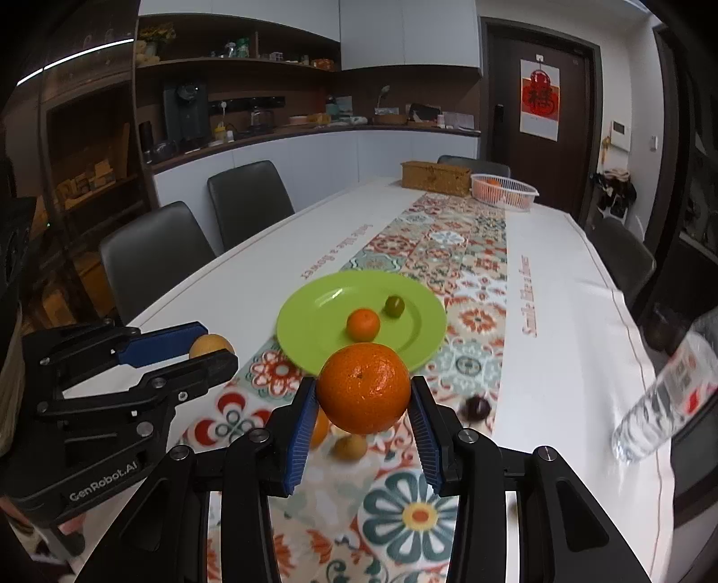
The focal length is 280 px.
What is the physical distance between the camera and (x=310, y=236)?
2.047ft

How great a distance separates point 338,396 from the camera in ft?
0.346

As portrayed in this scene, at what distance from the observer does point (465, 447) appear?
71 millimetres

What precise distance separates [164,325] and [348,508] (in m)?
0.406

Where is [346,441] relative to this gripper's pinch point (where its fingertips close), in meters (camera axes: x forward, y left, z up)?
(0.089, 0.016, -0.077)

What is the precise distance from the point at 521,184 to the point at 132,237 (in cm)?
140.2

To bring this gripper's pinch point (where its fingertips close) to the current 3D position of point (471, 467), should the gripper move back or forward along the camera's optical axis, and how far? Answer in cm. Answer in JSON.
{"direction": "back", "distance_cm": 6.6}

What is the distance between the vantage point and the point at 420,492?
0.647ft

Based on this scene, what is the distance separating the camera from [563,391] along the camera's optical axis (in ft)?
0.861

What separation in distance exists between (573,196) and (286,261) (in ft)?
7.837

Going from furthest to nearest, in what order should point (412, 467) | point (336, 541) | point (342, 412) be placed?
point (412, 467) → point (336, 541) → point (342, 412)

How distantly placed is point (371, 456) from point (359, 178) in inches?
83.72

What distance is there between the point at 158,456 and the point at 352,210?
0.785 m

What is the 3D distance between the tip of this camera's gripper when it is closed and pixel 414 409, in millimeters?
33

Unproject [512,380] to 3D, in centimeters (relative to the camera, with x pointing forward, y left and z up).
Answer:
(28.5, -17.5, -8.5)

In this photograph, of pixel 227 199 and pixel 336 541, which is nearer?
pixel 336 541

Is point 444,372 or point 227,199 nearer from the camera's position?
point 444,372

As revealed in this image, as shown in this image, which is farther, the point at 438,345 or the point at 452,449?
the point at 438,345

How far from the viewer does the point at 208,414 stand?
0.259 metres

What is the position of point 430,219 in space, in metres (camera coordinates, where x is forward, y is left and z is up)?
(0.692, -0.177, 0.236)

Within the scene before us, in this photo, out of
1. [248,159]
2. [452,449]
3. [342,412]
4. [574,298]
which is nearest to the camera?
[452,449]

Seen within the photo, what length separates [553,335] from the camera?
340 mm

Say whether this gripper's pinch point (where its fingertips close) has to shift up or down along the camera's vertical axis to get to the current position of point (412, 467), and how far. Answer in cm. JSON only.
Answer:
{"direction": "down", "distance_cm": 10.6}

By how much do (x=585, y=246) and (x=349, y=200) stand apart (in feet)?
2.516

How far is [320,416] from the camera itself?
9.27 inches

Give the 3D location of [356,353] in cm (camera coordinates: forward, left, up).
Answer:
(11.4, 0.3, -1.8)

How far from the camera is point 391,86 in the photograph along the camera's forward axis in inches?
66.22
